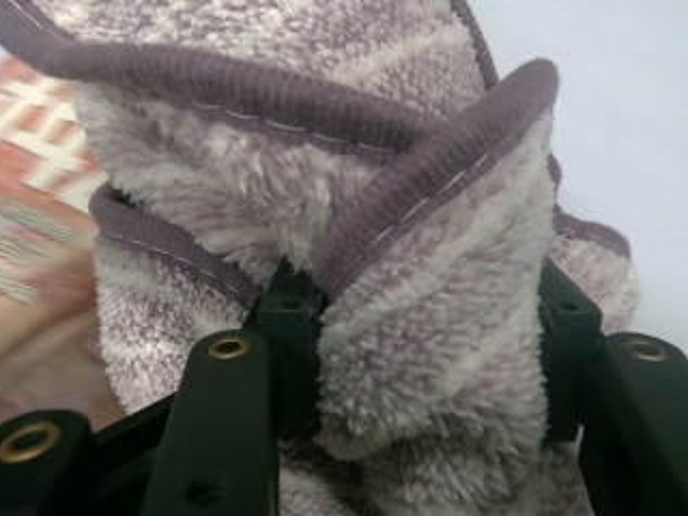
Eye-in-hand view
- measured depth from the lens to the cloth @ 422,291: 6.9 cm
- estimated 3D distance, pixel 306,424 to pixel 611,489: 4.4 cm
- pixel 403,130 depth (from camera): 7.4 cm
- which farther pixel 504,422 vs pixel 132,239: pixel 132,239
